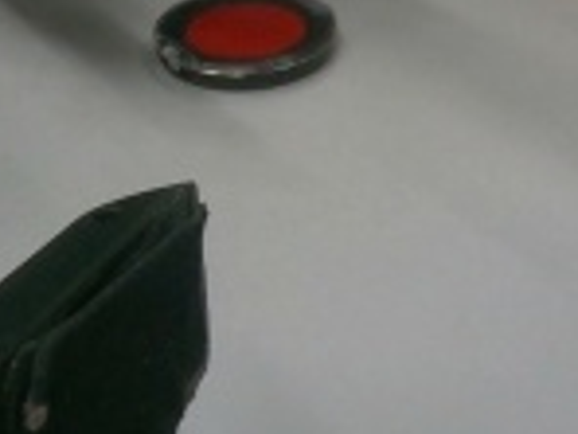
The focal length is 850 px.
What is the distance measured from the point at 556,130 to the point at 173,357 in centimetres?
18.7

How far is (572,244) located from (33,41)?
0.674 feet

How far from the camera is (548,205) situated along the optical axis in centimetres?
22.1

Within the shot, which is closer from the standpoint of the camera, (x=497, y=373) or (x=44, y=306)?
(x=44, y=306)

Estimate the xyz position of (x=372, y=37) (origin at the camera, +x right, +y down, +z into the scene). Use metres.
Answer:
(0.031, -0.064, 0.303)

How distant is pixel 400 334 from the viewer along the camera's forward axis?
19.2 cm

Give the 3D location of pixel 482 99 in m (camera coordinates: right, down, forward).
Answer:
(0.062, -0.037, 0.265)

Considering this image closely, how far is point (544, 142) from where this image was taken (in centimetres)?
24.4

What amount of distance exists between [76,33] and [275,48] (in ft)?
0.26

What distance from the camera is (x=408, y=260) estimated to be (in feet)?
0.69

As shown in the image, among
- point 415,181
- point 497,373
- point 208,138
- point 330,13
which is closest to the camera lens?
point 497,373

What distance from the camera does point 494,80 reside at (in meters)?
0.27

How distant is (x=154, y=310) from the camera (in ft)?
0.28

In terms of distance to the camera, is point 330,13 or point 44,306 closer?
point 44,306

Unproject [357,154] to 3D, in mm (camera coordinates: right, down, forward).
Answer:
(21, -18, 248)

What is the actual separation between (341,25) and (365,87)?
0.151 feet

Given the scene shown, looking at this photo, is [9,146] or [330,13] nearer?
[9,146]

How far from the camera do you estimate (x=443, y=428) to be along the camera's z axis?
6.73 inches

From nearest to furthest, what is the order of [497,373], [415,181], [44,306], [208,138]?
[44,306] < [497,373] < [415,181] < [208,138]

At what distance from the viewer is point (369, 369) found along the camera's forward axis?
0.19 metres

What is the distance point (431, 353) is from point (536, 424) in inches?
1.13

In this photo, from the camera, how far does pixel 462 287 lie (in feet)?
0.66
